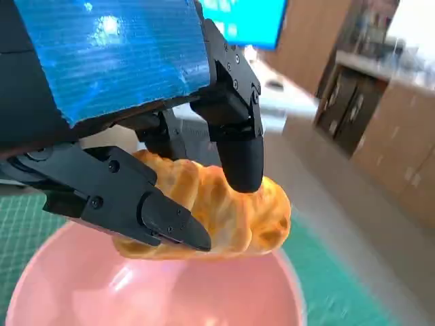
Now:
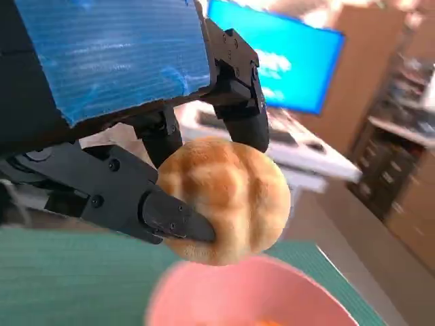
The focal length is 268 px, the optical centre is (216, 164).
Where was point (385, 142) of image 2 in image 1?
[352, 79]
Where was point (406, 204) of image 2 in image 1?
[370, 138]
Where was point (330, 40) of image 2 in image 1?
out of view
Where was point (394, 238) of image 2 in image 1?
[360, 171]
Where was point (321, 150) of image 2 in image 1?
[283, 87]
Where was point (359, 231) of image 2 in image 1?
[328, 168]
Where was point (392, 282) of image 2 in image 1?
[356, 211]
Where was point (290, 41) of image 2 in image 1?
out of view
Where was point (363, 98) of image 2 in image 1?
[331, 33]
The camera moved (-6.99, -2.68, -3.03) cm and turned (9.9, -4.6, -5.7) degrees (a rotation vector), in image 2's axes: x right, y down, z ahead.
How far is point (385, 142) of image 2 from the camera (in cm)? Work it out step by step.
Match in image 1: (352, 79)
Lens distortion: small
Corrected for the turn = (352, 79) rotated by (-9.9, 4.6, 5.7) degrees = (381, 140)
Shift in x = 381 - 385 = -4 px, too small to triangulate
Depth by eye ≈ 265.6 cm
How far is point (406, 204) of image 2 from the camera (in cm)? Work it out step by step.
Match in image 1: (370, 138)
Lens distortion: small
Corrected for the turn = (370, 138) rotated by (-9.9, 4.6, 5.7) degrees = (400, 202)
Shift in x = 400 - 406 = -6 px, too small to triangulate
Depth by eye ≈ 227.7 cm
